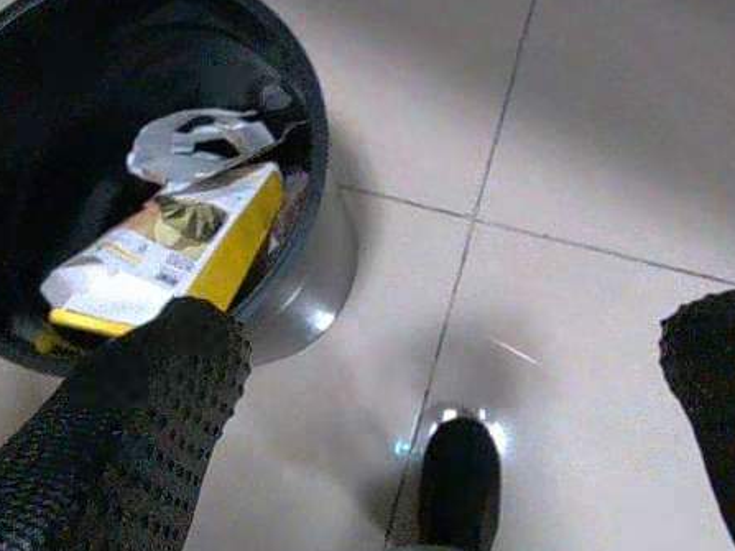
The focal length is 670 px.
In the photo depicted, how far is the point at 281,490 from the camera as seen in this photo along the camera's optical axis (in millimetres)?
598

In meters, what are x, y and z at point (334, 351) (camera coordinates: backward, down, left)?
(-0.611, 0.069, 0.029)

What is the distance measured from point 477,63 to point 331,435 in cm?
37.5

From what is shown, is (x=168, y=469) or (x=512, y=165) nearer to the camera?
(x=168, y=469)

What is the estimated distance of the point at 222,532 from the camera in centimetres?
59.9

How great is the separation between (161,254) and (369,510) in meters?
0.288

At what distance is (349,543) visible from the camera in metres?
0.584

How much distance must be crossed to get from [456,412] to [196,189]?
290 mm

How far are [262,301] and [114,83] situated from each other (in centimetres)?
24.0

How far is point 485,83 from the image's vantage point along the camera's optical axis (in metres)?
0.629

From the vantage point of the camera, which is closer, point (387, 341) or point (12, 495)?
point (12, 495)

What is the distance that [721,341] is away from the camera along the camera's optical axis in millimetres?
87

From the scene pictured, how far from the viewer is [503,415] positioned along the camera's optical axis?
584mm

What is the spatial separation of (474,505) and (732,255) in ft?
1.042

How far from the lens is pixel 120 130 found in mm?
524

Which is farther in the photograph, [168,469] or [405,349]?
[405,349]

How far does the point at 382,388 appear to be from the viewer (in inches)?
23.67

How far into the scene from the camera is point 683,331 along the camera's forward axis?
0.097m

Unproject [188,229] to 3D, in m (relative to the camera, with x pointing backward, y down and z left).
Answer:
(-0.484, -0.033, 0.127)

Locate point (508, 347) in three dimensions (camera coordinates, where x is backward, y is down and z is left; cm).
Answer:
(-59.2, 6.5, -12.7)

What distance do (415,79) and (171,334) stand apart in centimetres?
58.6
